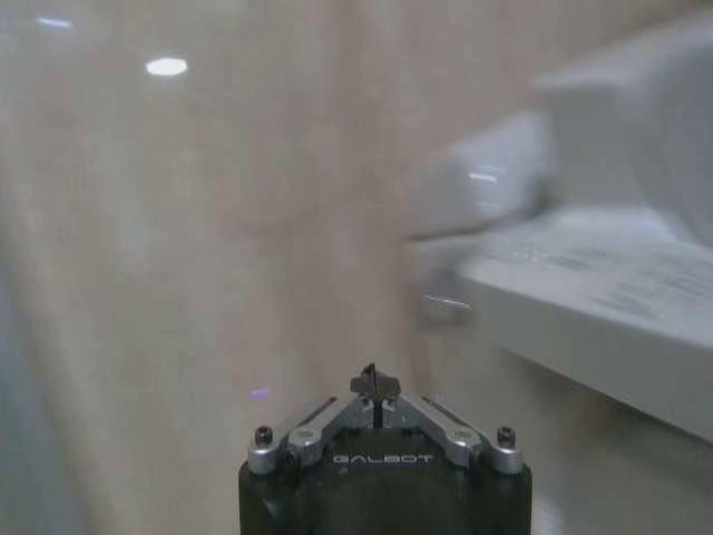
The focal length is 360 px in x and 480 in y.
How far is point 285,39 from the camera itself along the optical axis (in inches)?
13.92

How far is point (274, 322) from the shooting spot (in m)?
0.34

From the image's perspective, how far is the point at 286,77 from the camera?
1.150 ft

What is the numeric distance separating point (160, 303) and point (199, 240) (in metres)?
0.05

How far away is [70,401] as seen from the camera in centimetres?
28.7

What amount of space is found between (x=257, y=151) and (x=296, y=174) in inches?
1.54

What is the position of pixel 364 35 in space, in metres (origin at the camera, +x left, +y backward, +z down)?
(-0.006, -0.388, -0.195)

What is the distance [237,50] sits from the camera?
0.34m

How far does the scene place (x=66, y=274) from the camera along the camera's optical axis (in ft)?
0.97

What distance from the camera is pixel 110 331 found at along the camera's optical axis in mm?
298

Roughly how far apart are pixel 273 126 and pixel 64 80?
0.572 feet

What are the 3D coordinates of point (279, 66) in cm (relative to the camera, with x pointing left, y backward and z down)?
(7.8, -35.0, -15.3)

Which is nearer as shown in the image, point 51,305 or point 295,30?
point 51,305

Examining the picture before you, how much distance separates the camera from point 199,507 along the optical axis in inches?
11.88

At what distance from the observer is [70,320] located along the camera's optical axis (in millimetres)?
293

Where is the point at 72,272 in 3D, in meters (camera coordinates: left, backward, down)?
(0.235, -0.296, -0.003)

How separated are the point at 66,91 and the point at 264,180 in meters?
0.17

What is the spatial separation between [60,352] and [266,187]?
7.60 inches

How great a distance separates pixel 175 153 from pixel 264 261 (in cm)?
10.6
